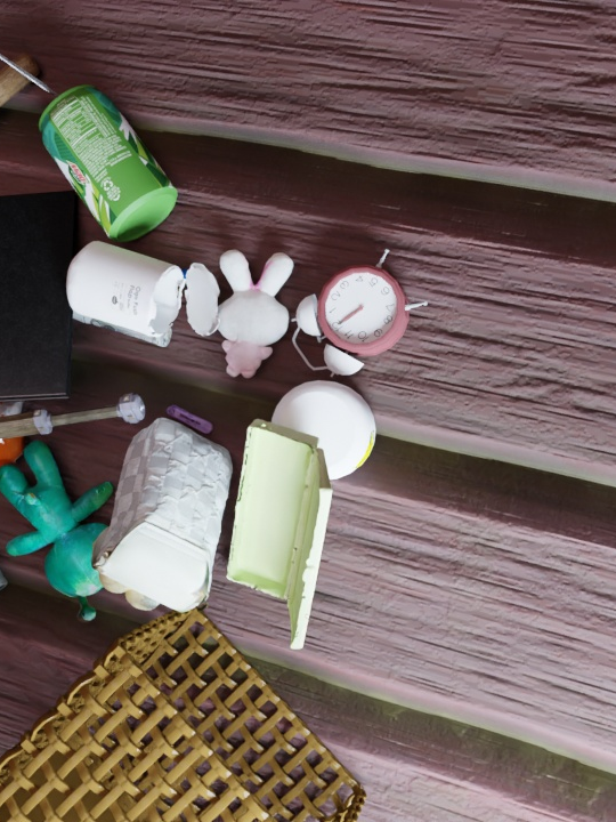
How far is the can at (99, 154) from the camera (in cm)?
105.7
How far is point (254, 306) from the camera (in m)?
1.014
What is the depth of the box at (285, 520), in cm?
96.7
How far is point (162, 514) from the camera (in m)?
0.955
